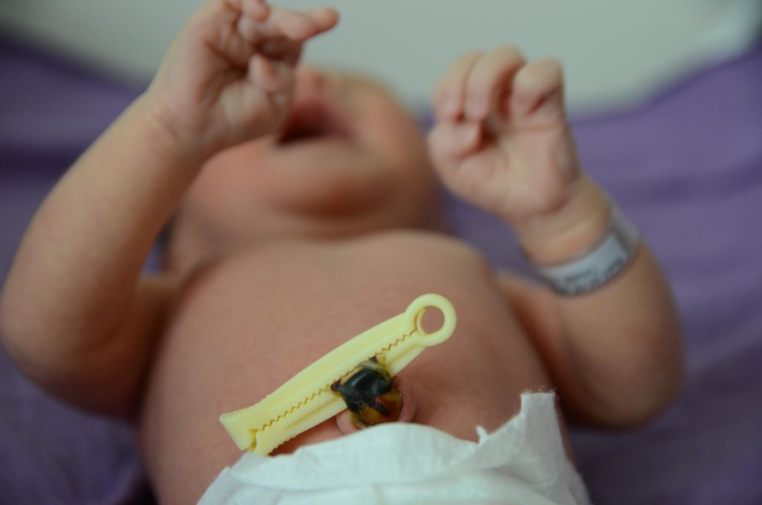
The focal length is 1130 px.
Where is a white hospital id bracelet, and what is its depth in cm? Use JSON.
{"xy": [595, 259], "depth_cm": 31.0}
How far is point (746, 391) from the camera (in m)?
0.371
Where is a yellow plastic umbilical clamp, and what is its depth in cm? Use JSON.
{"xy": [329, 369], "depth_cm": 25.0}
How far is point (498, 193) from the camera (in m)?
0.310
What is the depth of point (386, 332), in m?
0.250
